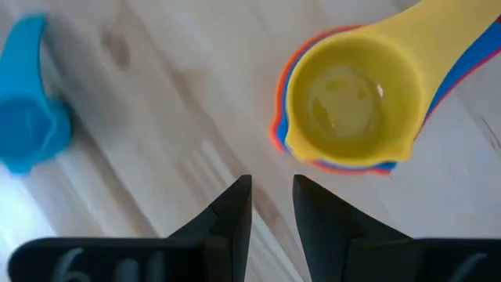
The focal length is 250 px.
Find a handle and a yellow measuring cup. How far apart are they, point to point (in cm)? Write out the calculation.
Handle: at (432, 31), depth ≈ 12.9 cm
Yellow measuring cup: at (369, 124), depth ≈ 15.8 cm
Gap in the image plane ≈ 4.9 cm
Depth gap = 15.8 − 12.9 = 2.9 cm
Straight-line distance = √(gap in the image plane² + depth gap²) = √(4.9² + 2.9²) = 5.7 cm
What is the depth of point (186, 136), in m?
0.214
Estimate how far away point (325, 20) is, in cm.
19.3
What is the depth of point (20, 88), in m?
0.200
